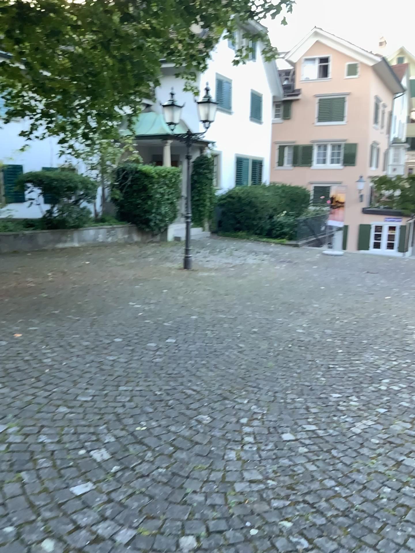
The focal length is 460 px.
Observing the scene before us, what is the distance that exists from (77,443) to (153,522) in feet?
2.60

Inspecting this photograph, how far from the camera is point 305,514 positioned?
6.84ft

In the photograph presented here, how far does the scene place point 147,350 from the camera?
4422 millimetres

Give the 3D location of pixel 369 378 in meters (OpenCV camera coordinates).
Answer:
(1.39, 0.92, 3.96)

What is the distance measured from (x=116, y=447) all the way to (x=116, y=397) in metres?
0.69

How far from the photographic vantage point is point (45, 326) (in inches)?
193

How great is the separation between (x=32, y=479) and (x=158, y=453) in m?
0.65

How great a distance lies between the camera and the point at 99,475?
2312mm

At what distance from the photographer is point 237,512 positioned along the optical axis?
6.86ft

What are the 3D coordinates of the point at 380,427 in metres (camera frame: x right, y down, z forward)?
(1.13, 1.02, 3.01)

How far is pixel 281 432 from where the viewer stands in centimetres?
288

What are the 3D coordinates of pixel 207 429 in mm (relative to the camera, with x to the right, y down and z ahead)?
(5, 989, 2867)

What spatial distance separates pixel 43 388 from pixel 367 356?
3.03 metres

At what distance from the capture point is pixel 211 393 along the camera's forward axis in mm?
3475

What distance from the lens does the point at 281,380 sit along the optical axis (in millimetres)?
3836

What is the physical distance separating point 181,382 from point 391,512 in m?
1.86

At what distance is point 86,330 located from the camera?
16.0 ft
